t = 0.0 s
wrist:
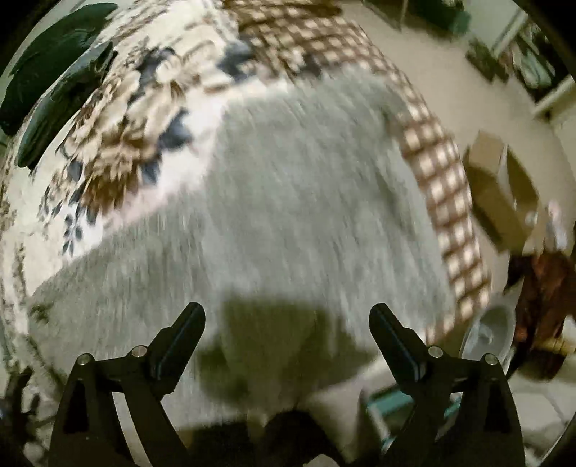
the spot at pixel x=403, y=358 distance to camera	6.9 centimeters
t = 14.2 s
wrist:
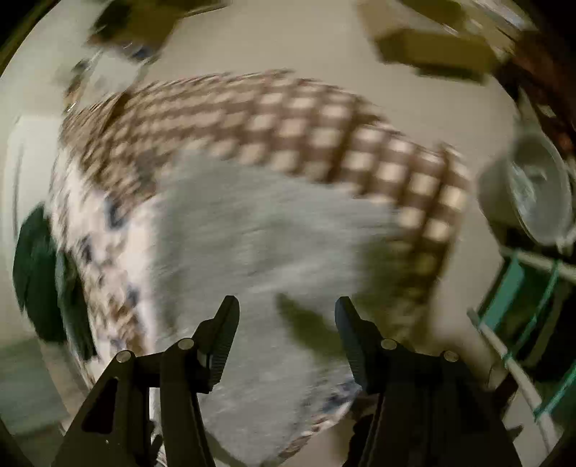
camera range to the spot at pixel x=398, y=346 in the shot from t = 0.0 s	7.5 centimeters
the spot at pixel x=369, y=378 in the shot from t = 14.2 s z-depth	6.4 centimeters
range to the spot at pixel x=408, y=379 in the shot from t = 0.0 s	6.3 centimeters
